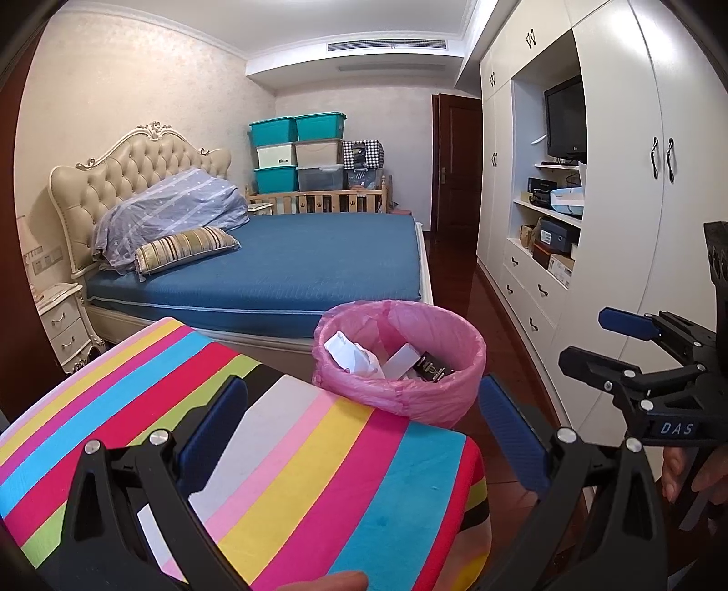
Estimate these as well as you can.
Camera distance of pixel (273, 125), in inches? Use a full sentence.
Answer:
The distance from the camera to pixel (273, 125) is 110.7 in.
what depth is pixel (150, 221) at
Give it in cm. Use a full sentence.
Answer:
Pixel (150, 221) sits 125.9 cm from the camera.
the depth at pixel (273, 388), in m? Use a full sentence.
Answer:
Pixel (273, 388) has a depth from the camera of 0.327 m.
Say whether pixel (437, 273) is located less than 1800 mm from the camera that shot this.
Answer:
No.
